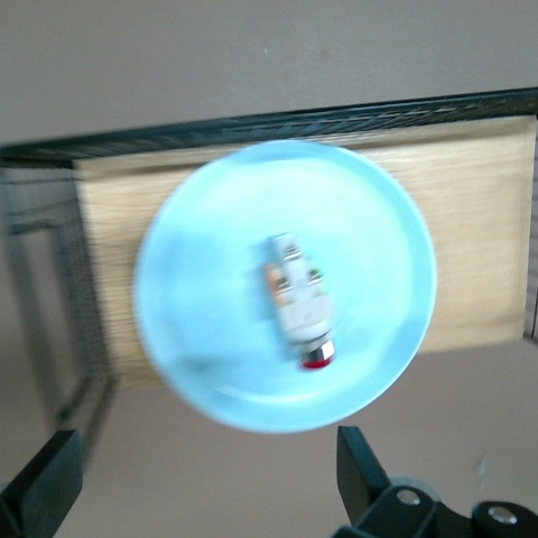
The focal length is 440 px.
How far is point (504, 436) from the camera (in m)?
0.54
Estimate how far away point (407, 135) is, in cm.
26.4
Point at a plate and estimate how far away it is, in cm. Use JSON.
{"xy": [202, 269], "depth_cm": 27.3}
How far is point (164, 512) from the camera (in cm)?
50.9
